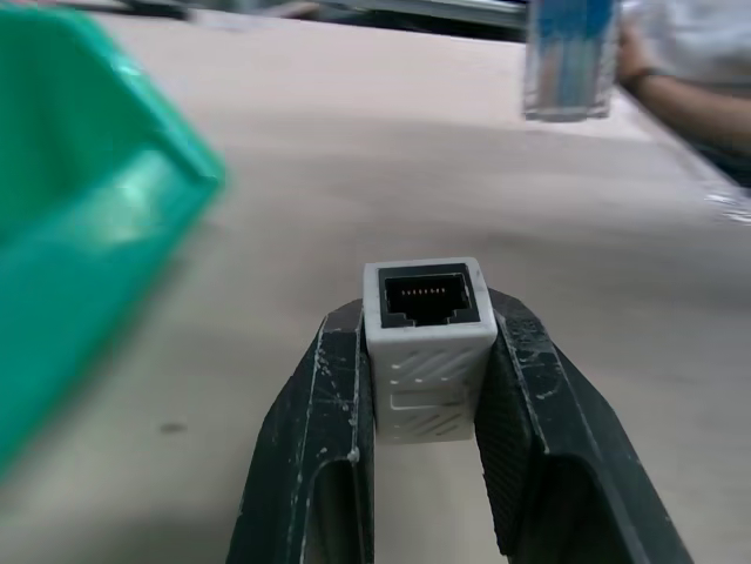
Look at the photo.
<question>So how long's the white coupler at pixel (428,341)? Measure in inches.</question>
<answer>1.3in.</answer>
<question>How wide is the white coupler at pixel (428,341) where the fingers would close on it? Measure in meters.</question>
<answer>0.020m.</answer>
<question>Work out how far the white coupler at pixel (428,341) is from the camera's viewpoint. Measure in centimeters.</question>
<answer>7.3cm.</answer>
